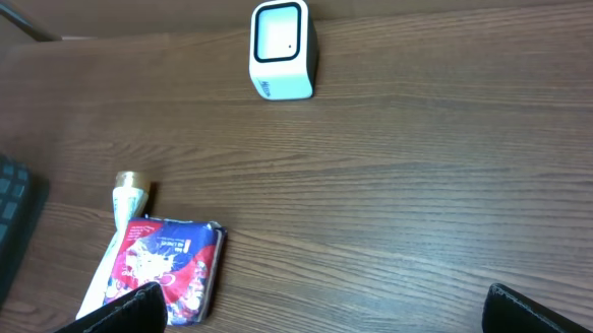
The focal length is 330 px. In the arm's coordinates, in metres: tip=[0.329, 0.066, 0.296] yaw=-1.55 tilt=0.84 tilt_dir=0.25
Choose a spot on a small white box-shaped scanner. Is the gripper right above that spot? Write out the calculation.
Small white box-shaped scanner: pixel (283, 56)
Where the gripper would land: (390, 309)
Error right in the image ≈ -0.123 m
Error up in the image ≈ 0.334 m
Image right, in the arm's axes = (cos(yaw), sin(yaw)) = (cos(-1.55), sin(-1.55)) = (0.021, -1.000)
Image up, in the arm's axes = (-sin(yaw), cos(yaw)) = (1.000, 0.021)
Move = error right × image right + error up × image up = -0.123 × (0.021, -1.000) + 0.334 × (1.000, 0.021) = (0.331, 0.130) m
Goal = tip + move = (0.329, 0.066) + (0.331, 0.130) = (0.660, 0.196) m
Length of the move = √(0.331² + 0.130²) = 0.356 m
Lined up (within 0.02 m)? 0.356 ≥ 0.02, so no
